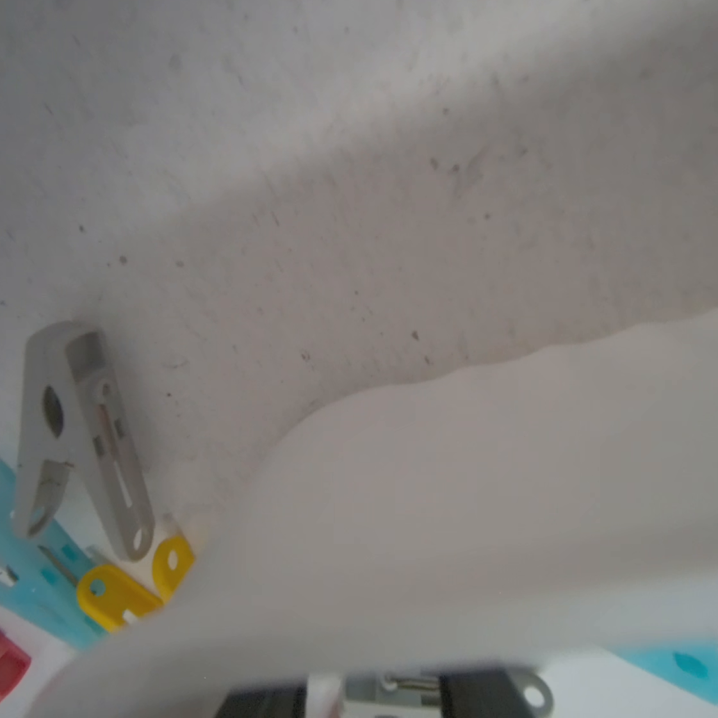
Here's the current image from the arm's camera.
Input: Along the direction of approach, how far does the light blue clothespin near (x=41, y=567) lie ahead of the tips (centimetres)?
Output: To be level with the light blue clothespin near (x=41, y=567), the gripper must still advance 1.6 cm.
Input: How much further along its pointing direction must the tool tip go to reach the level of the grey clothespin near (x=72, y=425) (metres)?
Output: The grey clothespin near (x=72, y=425) lies ahead of the gripper tips, along the gripper axis, by 0.016 m.
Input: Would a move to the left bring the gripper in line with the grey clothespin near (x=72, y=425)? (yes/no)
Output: Yes
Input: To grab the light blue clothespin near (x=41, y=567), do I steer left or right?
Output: To bring the tool in line with the light blue clothespin near (x=41, y=567), nudge it left.
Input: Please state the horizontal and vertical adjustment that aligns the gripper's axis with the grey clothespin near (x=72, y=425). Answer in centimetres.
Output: Aligning the claw with the grey clothespin near (x=72, y=425) in the end effector's frame takes 6.0 cm to the left and 3.1 cm up.
